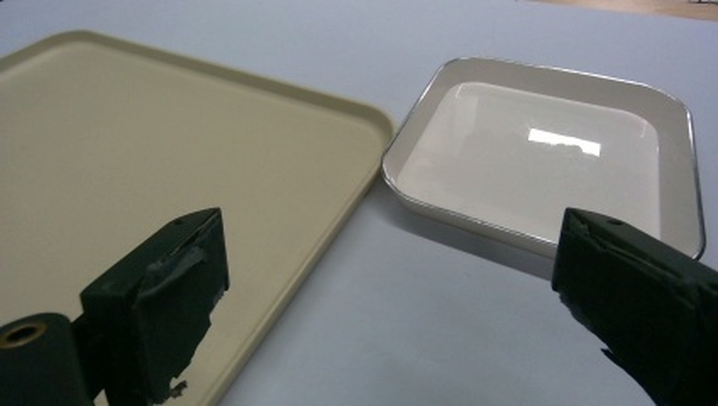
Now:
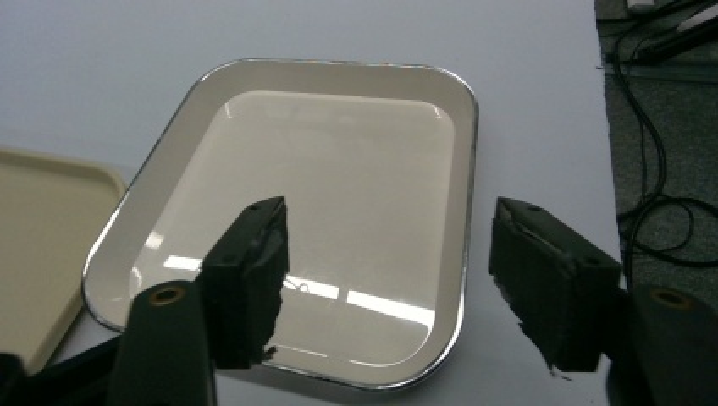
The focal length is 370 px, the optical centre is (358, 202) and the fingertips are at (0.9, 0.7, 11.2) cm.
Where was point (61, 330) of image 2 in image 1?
[353, 205]
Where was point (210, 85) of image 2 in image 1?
[449, 72]
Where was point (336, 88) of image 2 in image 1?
[552, 91]
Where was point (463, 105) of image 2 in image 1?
[676, 122]
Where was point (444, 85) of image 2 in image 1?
[659, 102]
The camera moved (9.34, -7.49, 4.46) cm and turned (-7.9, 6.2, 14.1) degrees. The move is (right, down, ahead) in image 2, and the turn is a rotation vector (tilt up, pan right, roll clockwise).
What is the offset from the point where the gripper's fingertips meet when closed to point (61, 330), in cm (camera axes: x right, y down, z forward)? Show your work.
Match in image 1: (353, 205)
Lens distortion: small
Without the rotation = (353, 205) rotated by (7.9, -6.2, -14.1) degrees = (307, 160)
Shift in x = 307 - 61 = 246 px
Pixels from centre = 307 - 358 = -51 px
Depth = (focal length * move right - pixels from centre * move ahead) / shift = (370 * 9.34 - (-51) * 4.46) / 246 = (3455.8 - (-227.46)) / 246 = 3683.26 / 246 = 15.0 cm
Right of the camera ~ -12.2 cm
Down from the camera ~ 5.3 cm
From the fingertips = (right, down, depth) - fingertips = (-12.2, 5.3, 15.0) - (0.9, 0.7, 11.2) = (-13.1, 4.6, 3.8) cm
Would the fingertips close on that exact spot? no
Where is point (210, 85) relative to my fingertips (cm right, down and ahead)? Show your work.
Match in image 1: (449, 72)
Lens distortion: small
Without the rotation = (449, 72) rotated by (7.9, -6.2, -14.1) degrees = (370, 0)
Shift in x = 370 - 210 = 160 px
Pixels from centre = 370 - 358 = 12 px
Depth = (focal length * move right - pixels from centre * move ahead) / shift = (370 * 9.34 - 12 * 4.46) / 160 = (3455.8 - 53.52) / 160 = 3402.28 / 160 = 21.3 cm
Right of the camera = (x - centre x) * depth / focal length = (210 - 358) * 21.3 / 370 = -8.5 cm
Down from the camera = (y - centre y) * depth / focal length = (85 - 202) * 21.3 / 370 = -6.7 cm
From the fingertips = (right, down, depth) - fingertips = (-8.5, -6.7, 21.3) - (0.9, 0.7, 11.2) = (-9.4, -7.4, 10.1) cm
Would the fingertips close on that exact spot? no
